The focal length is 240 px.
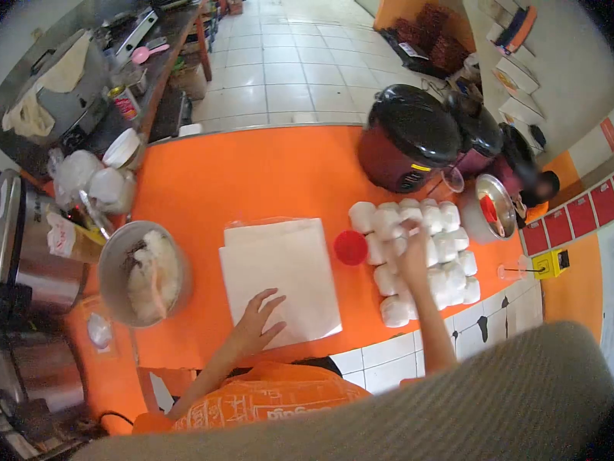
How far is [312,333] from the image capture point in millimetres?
536

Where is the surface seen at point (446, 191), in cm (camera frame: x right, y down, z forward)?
(46.6, -12.7, 67.8)

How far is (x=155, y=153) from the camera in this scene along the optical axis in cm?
57.8

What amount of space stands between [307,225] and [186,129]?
20.32 inches

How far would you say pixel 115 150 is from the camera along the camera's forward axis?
49.3cm

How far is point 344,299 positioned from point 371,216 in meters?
0.22

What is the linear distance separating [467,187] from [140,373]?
3.810 feet

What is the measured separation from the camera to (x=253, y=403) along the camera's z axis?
0.22m

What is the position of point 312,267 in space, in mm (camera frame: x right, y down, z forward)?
(14, 92, 578)

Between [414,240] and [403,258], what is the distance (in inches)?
1.62

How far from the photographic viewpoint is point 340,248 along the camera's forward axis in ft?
1.86

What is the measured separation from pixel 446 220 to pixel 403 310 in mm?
279

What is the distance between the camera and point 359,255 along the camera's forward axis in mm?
576

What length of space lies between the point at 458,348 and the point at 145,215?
6.868ft

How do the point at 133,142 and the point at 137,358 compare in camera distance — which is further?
the point at 133,142

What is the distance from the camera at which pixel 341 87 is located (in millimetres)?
1848

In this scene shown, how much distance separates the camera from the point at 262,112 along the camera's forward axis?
177.3 cm

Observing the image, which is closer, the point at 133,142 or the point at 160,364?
the point at 160,364

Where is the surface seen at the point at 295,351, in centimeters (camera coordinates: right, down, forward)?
(-2.5, 28.7, 50.6)

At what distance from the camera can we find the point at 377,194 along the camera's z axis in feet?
2.29
